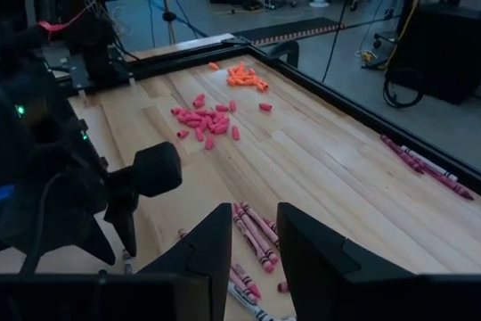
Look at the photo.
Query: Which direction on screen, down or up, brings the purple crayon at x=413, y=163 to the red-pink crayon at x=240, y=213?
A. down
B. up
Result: A
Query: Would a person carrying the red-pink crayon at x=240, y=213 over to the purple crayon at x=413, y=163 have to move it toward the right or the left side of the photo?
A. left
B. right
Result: B
